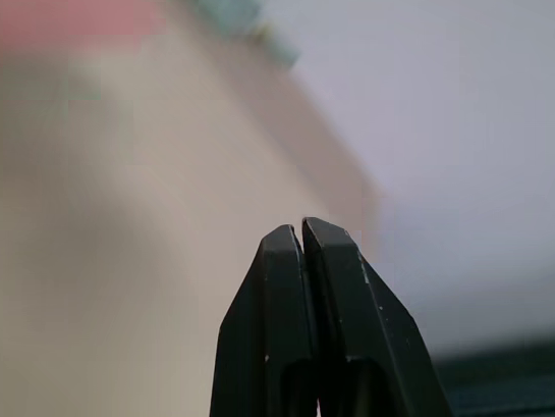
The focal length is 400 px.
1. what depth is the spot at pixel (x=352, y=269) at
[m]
About 0.070 meters.
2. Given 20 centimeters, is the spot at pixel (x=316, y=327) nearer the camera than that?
yes
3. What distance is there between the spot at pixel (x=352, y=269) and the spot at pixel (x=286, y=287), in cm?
Around 1.2 centimeters.
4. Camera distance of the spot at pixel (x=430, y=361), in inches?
Its depth is about 2.4 inches.
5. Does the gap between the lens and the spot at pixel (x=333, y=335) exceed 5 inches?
no
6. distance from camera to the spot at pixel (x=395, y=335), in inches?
Roughly 2.4 inches.
